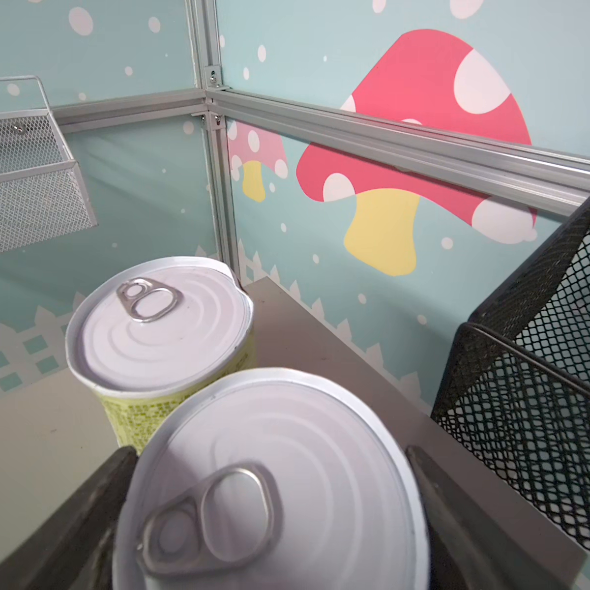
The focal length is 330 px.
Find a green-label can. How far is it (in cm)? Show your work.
Pixel: (158, 333)
Edge pixels: (93, 391), (235, 276)
Apparent size = √((235 - 93)² + (391 - 276)²) = 183 px
True size ≈ 7.0 cm
Depth = focal length × true size / apparent size = 330 × 7.0 / 183 = 12.6 cm
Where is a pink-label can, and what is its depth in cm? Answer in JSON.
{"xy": [275, 485], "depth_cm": 8.7}
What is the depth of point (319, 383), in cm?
10.5
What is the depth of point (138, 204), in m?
0.590
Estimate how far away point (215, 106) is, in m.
0.547
